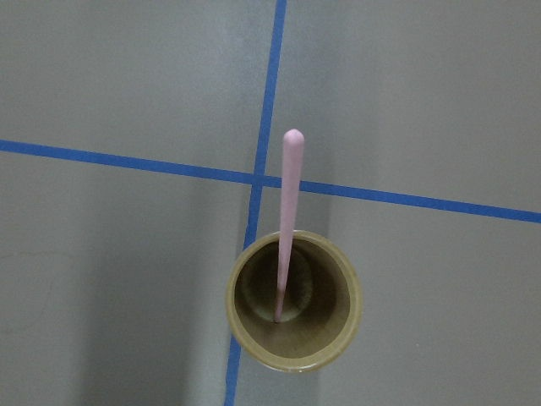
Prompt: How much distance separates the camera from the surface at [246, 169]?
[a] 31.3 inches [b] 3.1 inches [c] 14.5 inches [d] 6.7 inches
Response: [c] 14.5 inches

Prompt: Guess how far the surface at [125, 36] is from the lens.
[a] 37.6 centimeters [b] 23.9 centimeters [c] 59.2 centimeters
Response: [a] 37.6 centimeters

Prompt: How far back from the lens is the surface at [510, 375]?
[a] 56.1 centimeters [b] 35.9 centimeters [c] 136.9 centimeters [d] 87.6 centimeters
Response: [b] 35.9 centimeters

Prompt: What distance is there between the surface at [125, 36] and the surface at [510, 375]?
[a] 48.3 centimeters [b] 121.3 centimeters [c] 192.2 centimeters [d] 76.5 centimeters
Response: [a] 48.3 centimeters

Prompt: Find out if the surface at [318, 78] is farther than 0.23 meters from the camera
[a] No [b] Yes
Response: [b] Yes

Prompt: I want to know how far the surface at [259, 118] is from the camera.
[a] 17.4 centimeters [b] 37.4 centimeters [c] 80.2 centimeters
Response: [b] 37.4 centimeters

